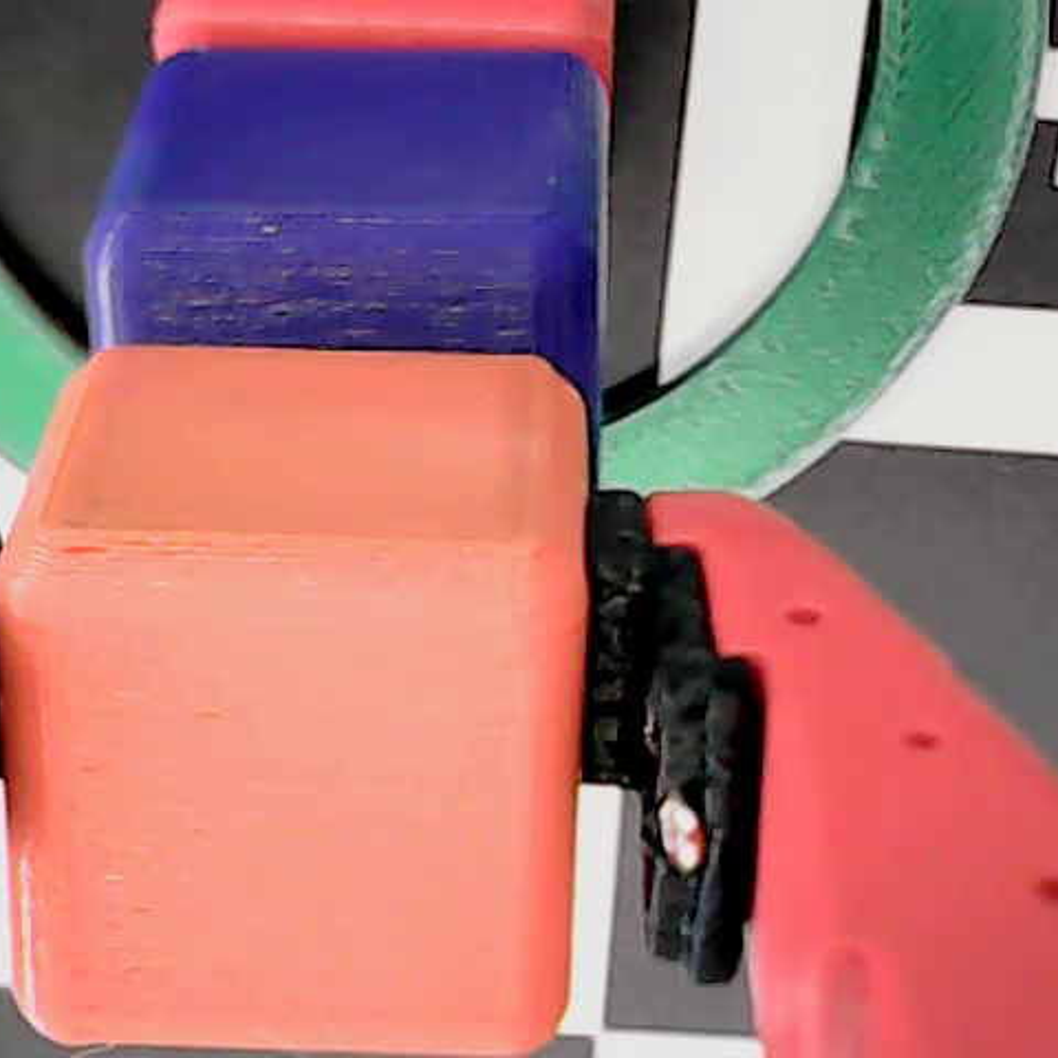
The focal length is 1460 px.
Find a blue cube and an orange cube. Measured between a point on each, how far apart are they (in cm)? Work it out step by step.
Blue cube: pixel (311, 199), depth ≈ 13.7 cm
Orange cube: pixel (292, 578), depth ≈ 10.8 cm
Difference across the image ≈ 3.5 cm
Depth difference = 13.7 - 10.8 = 2.9 cm
Straight-line distance = √(difference across the image² + depth difference²) = √(3.5² + 2.9²) = 4.5 cm
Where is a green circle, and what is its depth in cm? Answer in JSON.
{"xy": [909, 232], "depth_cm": 19.6}
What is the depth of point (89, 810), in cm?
11.2
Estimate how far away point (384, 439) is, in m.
0.118
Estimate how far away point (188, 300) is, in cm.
13.8
